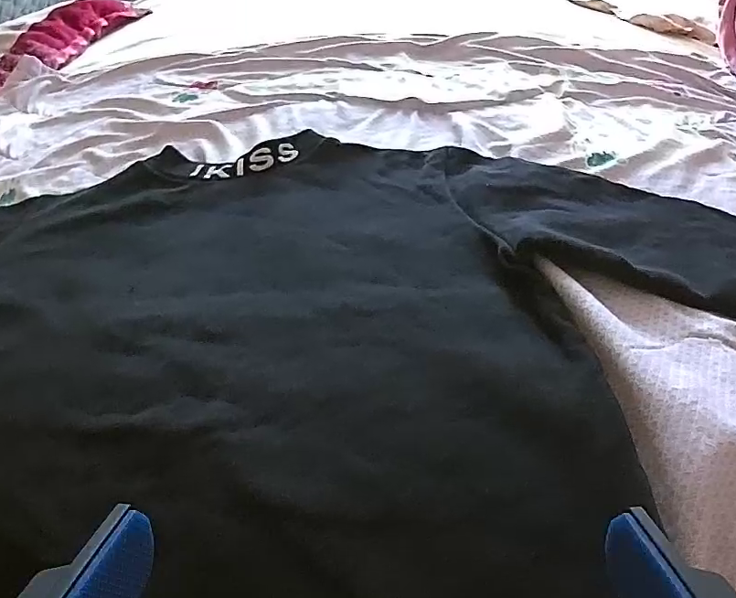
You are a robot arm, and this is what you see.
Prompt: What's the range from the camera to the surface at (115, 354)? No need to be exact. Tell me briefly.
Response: Maybe 28 cm.

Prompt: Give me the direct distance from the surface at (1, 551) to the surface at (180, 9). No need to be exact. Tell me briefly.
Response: ~138 cm

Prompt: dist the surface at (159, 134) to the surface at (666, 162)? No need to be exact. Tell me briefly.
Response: Roughly 49 cm.

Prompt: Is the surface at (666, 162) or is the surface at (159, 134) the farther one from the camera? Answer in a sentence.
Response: It would be the surface at (159, 134).

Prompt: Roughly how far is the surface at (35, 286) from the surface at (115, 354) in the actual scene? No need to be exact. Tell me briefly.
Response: 12 cm or so.

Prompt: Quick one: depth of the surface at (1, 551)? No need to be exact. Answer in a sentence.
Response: The surface at (1, 551) sits about 19 cm away.

